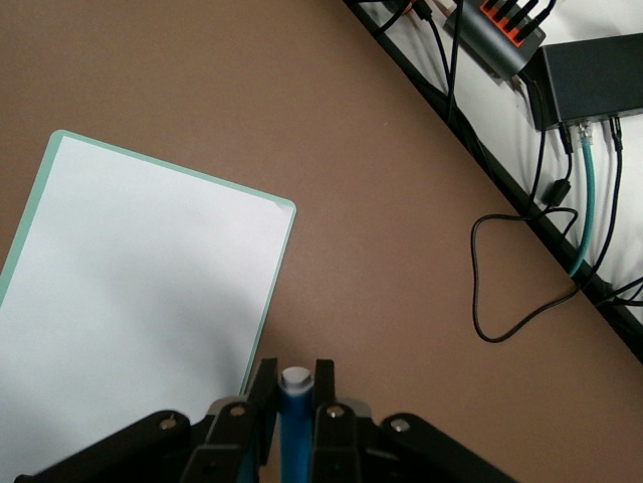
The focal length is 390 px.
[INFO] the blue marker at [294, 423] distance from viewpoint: 6.0 in
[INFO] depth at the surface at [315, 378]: 5.6 in
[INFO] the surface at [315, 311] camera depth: 14.6 in
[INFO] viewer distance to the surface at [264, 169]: 14.5 in
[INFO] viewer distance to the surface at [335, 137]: 15.1 in
